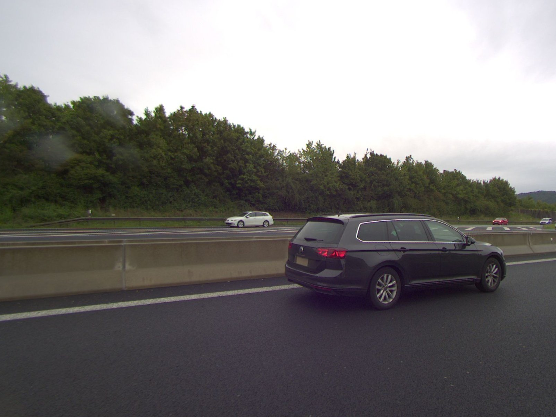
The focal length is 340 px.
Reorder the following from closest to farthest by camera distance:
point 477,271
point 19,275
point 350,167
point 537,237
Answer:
point 19,275 < point 477,271 < point 537,237 < point 350,167

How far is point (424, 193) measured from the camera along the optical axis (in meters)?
63.5

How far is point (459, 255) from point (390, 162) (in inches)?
2252

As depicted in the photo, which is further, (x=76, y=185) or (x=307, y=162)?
(x=307, y=162)

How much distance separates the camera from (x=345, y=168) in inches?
2119

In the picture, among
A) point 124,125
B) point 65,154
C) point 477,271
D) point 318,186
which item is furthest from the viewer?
point 318,186

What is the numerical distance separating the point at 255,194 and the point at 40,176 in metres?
21.4

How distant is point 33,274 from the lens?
580 centimetres

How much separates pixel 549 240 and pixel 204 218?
3027 centimetres

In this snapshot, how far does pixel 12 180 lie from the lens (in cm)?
2978

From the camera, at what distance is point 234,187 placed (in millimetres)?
43038

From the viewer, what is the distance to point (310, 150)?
1950 inches

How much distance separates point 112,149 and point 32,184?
706 centimetres

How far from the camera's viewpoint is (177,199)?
123 feet

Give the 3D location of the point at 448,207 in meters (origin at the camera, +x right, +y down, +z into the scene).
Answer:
(35.84, -0.24, 70.06)

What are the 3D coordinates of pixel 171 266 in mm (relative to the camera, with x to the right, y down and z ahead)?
(-2080, 1095, 6837)

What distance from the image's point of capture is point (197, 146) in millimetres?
41064

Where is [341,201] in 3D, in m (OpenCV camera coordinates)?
(9.76, -1.03, 52.25)

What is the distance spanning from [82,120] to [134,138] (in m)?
6.78

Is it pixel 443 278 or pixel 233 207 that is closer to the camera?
pixel 443 278

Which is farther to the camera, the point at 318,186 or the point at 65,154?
the point at 318,186

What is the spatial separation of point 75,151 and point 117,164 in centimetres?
446

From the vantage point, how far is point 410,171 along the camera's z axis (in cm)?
6349
